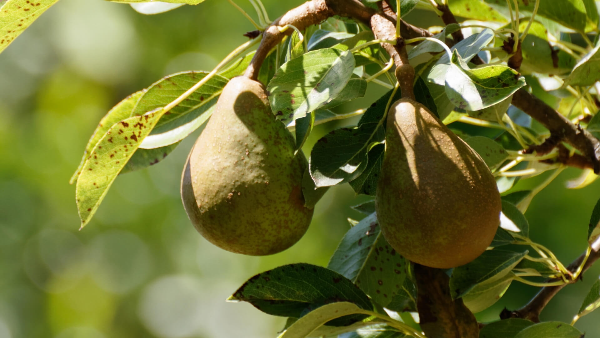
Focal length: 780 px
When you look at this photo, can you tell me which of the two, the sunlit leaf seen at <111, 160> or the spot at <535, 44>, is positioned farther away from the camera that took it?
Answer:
the spot at <535, 44>
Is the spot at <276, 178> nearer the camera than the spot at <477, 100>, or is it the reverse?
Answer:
the spot at <477, 100>
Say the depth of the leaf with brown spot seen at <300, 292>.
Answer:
17.0 inches
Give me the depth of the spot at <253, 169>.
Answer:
16.3 inches
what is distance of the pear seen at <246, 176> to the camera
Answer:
16.2 inches
